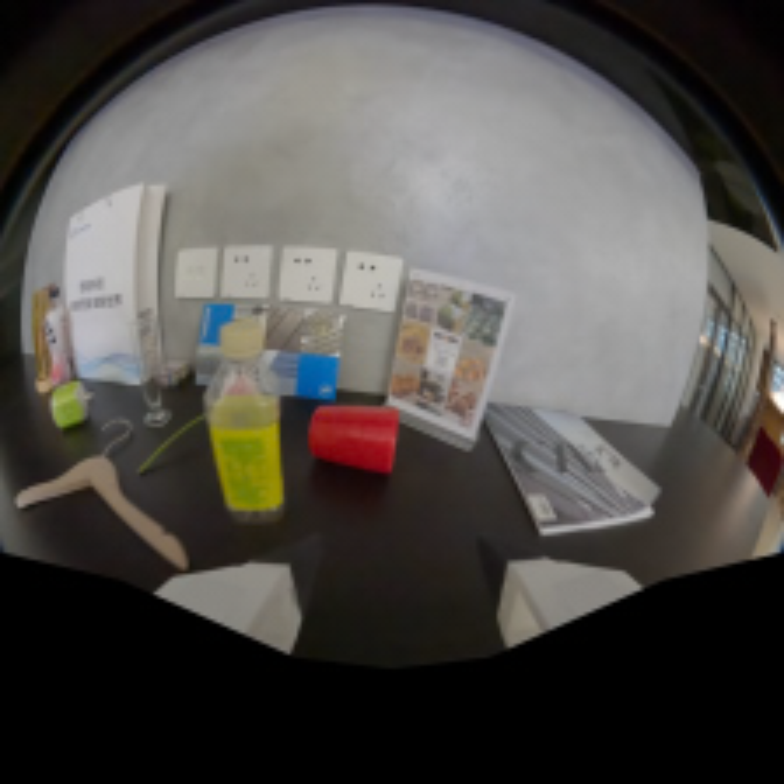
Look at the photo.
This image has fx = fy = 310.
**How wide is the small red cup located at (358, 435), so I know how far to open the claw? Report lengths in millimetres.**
60 mm.

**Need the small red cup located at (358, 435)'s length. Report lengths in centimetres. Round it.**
9 cm.

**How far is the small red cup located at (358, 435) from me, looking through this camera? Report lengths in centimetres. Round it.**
31 cm.

